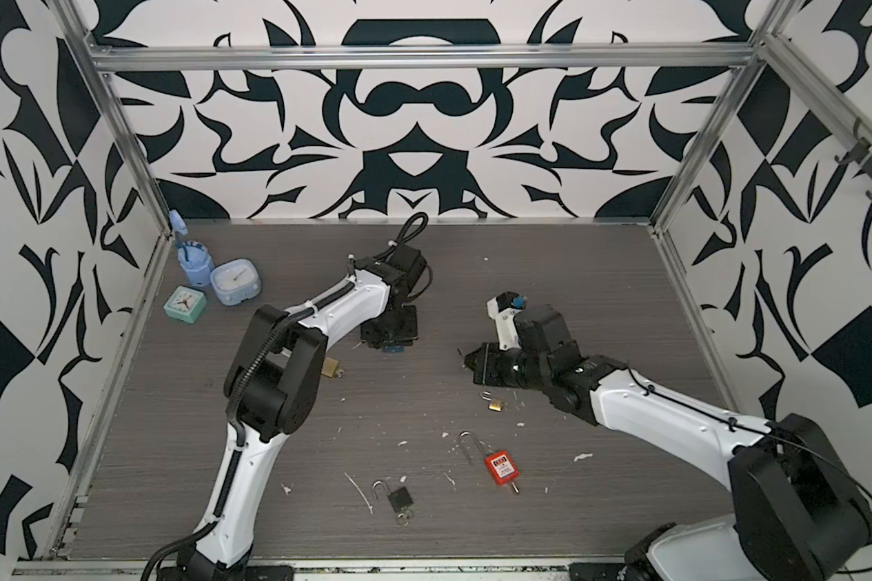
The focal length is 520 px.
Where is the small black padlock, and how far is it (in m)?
(400, 500), 0.840 m
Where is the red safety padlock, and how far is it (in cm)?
(500, 464), 86.1 cm
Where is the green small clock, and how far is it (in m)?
(183, 303), 1.060 m
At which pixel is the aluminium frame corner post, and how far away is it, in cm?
(155, 198), 119.5 cm
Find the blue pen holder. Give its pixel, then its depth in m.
(196, 262), 1.065 m
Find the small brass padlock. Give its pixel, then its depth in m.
(494, 404), 0.940 m
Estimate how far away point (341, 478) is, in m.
0.869
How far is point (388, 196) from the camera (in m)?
1.235
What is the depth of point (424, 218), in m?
0.929
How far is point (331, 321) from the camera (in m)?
0.632
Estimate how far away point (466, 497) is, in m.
0.851
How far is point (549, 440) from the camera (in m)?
0.908
